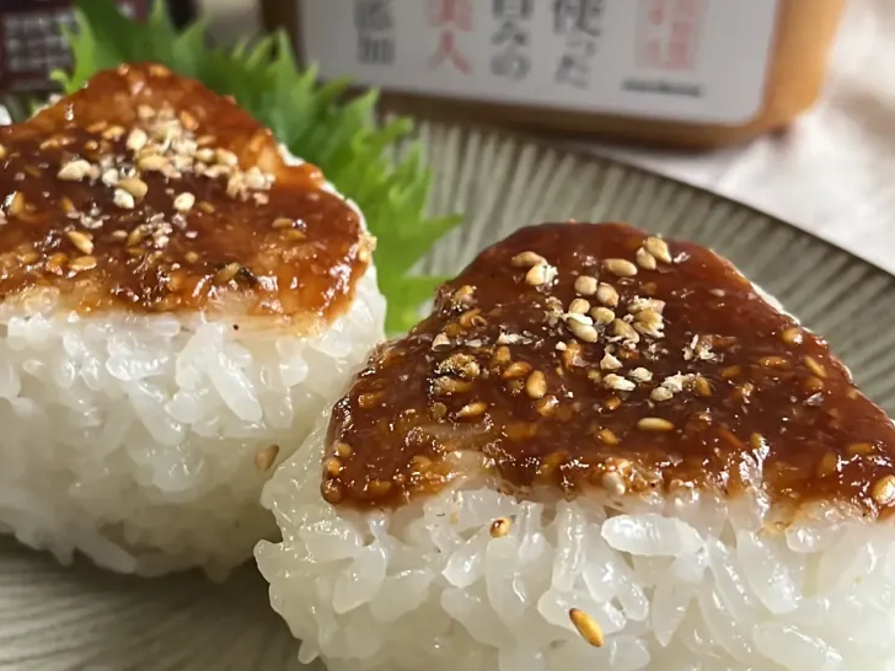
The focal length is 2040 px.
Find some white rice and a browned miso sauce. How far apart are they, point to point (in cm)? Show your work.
White rice: pixel (655, 605), depth ≈ 21.4 cm
Browned miso sauce: pixel (612, 385), depth ≈ 22.3 cm
Offset across the image ≈ 2.3 cm
Depth offset = 22.3 - 21.4 = 0.9 cm
Total distance = sqrt(offset across the image^2 + depth offset^2) = sqrt(2.3^2 + 0.9^2) = 2.5 cm
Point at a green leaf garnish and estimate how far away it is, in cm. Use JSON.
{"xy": [288, 117], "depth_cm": 29.3}
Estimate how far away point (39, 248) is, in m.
0.242
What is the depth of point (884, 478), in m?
0.215
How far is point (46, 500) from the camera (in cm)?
24.5
